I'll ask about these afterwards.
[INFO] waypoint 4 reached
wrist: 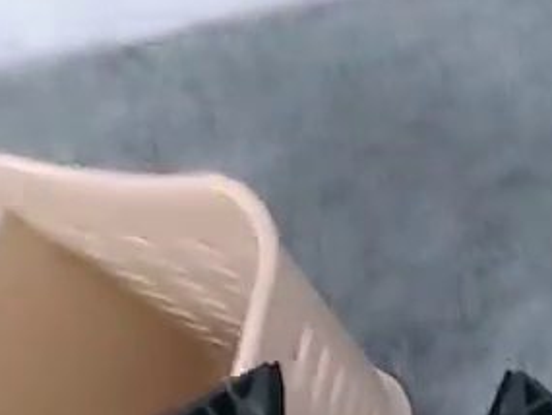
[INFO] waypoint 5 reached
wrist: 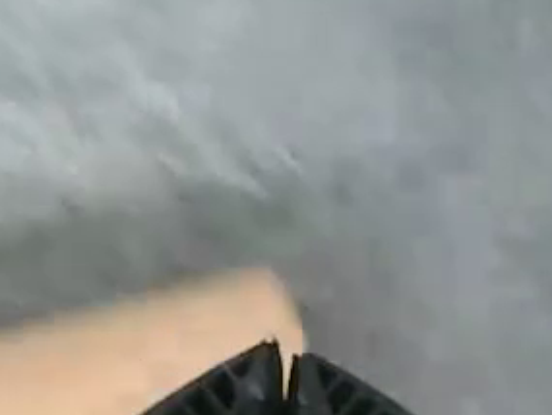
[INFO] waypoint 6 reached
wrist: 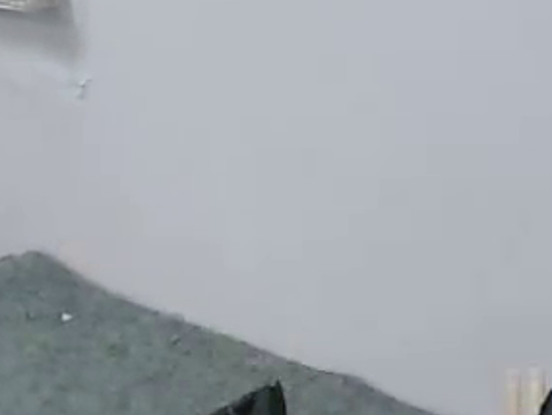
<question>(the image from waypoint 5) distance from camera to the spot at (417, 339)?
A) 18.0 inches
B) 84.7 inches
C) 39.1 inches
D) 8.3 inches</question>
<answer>D)</answer>
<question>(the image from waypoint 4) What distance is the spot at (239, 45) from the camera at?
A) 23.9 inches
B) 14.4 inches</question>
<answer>B)</answer>
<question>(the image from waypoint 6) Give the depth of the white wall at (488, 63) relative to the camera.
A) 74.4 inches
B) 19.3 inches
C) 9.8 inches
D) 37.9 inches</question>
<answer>B)</answer>
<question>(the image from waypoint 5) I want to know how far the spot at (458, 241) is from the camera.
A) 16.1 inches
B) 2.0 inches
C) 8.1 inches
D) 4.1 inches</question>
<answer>C)</answer>
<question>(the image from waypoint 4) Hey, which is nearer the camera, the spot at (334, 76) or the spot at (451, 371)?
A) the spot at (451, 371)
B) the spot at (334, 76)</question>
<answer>A)</answer>
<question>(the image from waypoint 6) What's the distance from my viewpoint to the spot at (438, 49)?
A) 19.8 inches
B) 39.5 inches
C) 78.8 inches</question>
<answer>A)</answer>
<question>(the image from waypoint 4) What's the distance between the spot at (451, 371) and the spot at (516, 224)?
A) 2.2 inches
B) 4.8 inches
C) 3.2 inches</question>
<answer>A)</answer>
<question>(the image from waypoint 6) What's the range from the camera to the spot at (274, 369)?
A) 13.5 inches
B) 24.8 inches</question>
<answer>B)</answer>
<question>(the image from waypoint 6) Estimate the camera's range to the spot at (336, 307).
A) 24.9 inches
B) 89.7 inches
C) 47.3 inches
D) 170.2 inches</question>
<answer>A)</answer>
